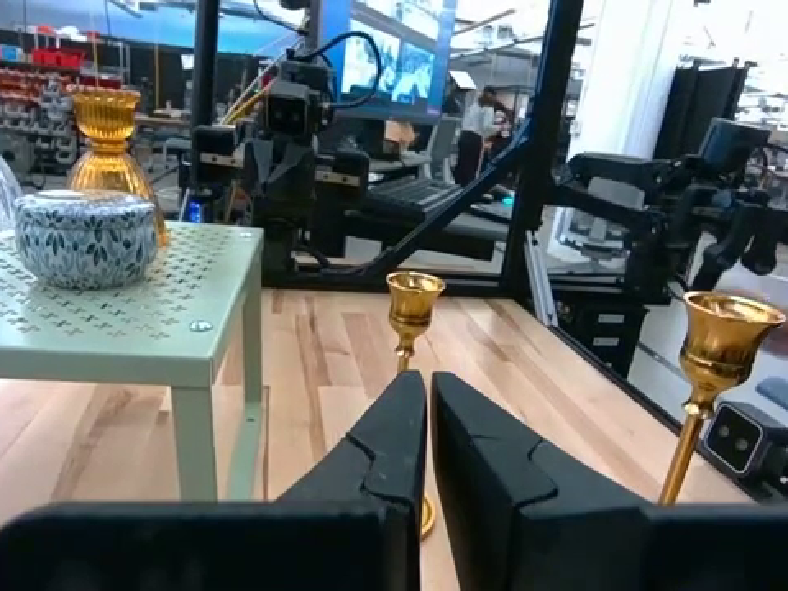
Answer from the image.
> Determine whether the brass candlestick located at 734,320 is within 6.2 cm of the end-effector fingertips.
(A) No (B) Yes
(A) No
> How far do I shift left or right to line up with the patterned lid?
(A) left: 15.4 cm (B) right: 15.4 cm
(A) left: 15.4 cm
